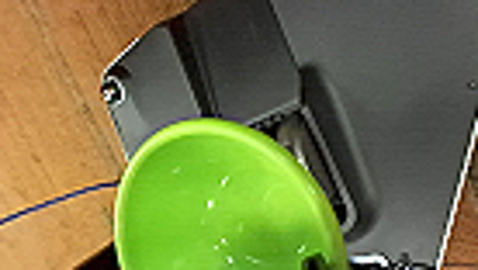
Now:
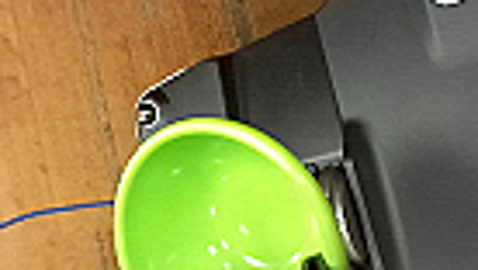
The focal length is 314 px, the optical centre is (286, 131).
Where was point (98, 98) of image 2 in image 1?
[68, 80]
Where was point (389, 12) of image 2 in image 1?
out of view
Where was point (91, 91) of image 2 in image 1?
[59, 75]
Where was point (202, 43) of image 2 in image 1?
[157, 4]
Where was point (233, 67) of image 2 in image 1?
[187, 28]
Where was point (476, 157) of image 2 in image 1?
[424, 82]
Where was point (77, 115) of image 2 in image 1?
[53, 101]
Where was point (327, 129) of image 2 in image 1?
[284, 79]
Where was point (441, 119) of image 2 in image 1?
[389, 50]
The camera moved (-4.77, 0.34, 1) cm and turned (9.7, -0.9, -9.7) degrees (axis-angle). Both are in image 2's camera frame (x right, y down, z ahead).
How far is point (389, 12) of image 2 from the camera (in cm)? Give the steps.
Same point in image 1: out of view, so can't triangulate
Depth ≈ 41.6 cm
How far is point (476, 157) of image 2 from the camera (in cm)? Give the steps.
Same point in image 1: (424, 82)
Lens distortion: small
Without the rotation = (424, 82) rotated by (-9.7, 0.9, 9.7) degrees = (431, 159)
Disparity in x = 431 - 476 = -45 px
Pixels from centre = 431 - 286 = 145 px
Depth = (focal length * move right - pixels from centre * move ahead) / disparity = (314 * (-4.77) - 145 * 1) / (-45) = (-1497.78 - 145) / (-45) = -1642.78 / (-45) = 36.5 cm
